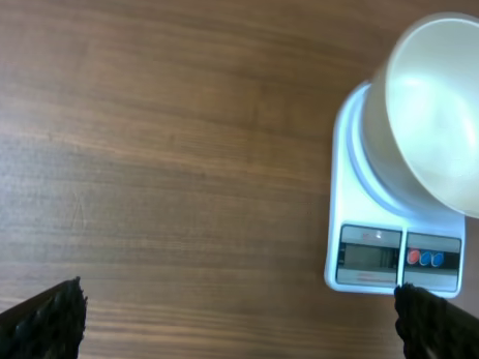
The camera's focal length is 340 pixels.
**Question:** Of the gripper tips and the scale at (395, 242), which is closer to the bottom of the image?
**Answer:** The gripper tips.

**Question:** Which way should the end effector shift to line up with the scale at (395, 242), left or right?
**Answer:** Right.

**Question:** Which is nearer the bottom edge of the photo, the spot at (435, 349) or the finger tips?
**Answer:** The spot at (435, 349).

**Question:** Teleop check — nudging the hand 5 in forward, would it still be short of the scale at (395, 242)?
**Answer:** Yep.

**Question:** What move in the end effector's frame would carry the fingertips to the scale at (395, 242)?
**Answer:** 5.7 in right, 4.9 in down and 7.7 in forward.

